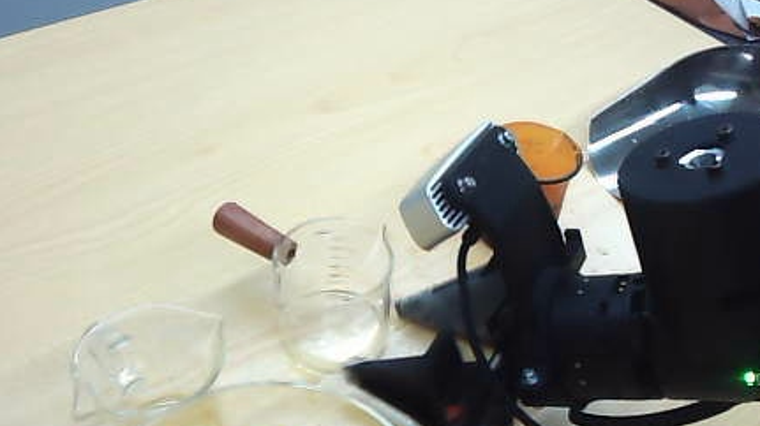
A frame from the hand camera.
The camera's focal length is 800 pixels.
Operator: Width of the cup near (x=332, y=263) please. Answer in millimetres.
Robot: About 62 mm
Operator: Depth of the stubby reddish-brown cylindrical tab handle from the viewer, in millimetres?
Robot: About 423 mm
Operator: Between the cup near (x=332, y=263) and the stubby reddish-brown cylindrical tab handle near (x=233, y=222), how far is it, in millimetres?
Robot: About 69 mm
